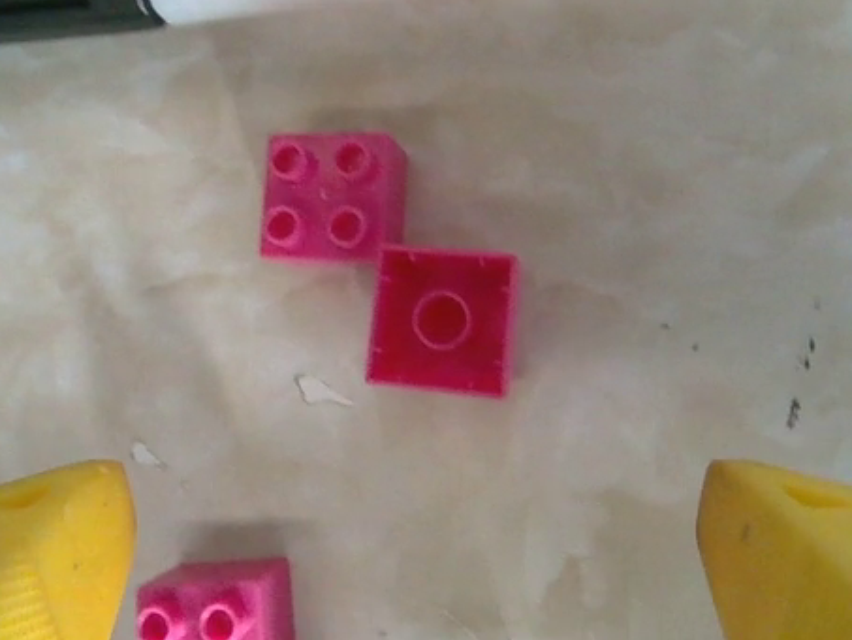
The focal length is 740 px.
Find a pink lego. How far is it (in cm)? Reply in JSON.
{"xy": [209, 610], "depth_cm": 16.4}
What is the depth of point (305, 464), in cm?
18.9
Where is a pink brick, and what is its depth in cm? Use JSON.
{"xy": [333, 183], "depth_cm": 17.9}
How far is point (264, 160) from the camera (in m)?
0.206
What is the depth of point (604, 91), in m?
0.188
